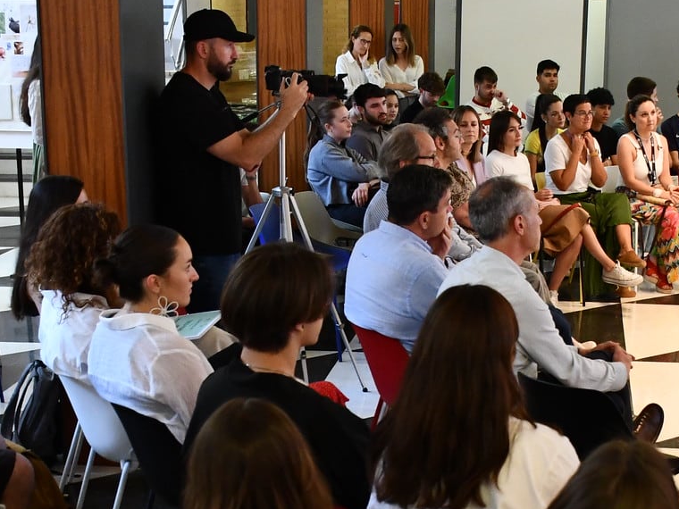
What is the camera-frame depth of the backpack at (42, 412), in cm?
424.2
